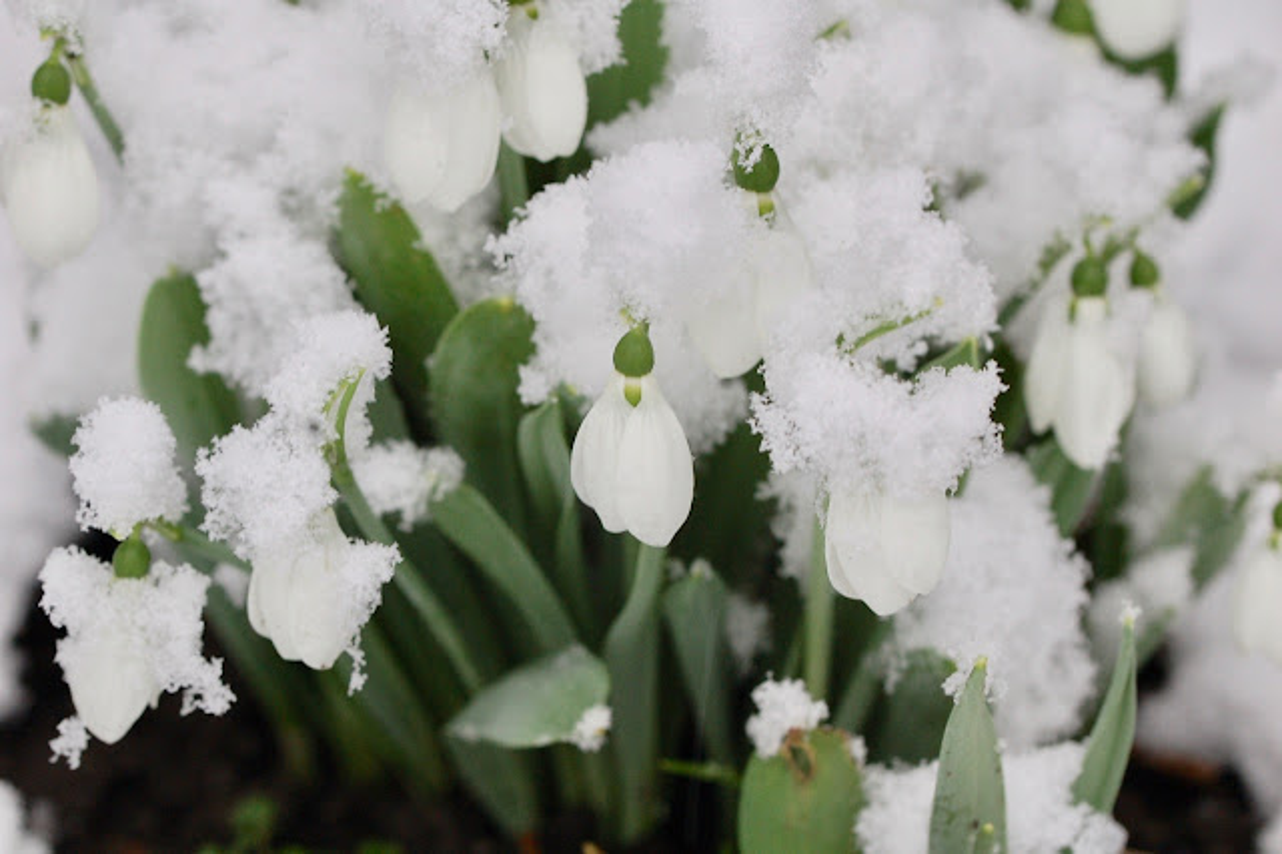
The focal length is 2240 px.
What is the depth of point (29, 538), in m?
0.611
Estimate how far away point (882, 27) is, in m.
0.470
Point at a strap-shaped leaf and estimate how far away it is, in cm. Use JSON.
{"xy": [1110, 732], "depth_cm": 42.7}
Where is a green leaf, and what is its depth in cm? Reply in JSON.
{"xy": [395, 285], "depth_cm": 46.2}
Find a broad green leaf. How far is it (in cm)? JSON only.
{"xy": [635, 696], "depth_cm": 49.4}
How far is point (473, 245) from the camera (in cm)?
47.9
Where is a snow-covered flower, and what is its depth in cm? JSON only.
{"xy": [129, 640], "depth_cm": 39.3}
